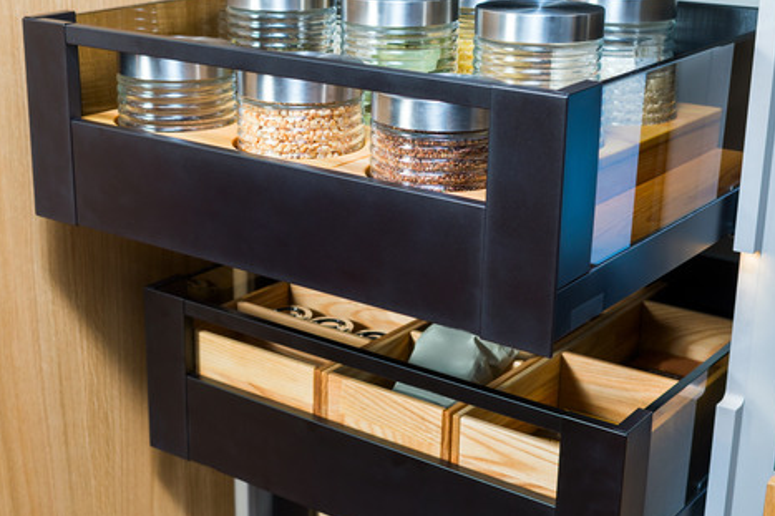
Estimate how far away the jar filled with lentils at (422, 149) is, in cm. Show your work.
Opposite edges: (371, 142), (488, 142)
Real size ≈ 8.9 cm
Apparent size = 488 - 371 = 117 px
Focal length ≈ 1150 px
Distance = focal length · real size / apparent size = 1150 · 8.9 / 117 = 87.5 cm
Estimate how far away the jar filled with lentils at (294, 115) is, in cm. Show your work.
Opposite edges: (237, 111), (364, 129)
Real size ≈ 10.7 cm
Apparent size = √((364 - 237)² + (129 - 111)²) = 128 px
Distance = focal length · real size / apparent size = 1150 · 10.7 / 128 = 96.1 cm
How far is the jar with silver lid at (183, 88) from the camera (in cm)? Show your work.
Opposite edges: (116, 88), (235, 107)
Real size ≈ 10.9 cm
Apparent size = √((235 - 116)² + (107 - 88)²) = 121 px
Distance = focal length · real size / apparent size = 1150 · 10.9 / 121 = 103.6 cm
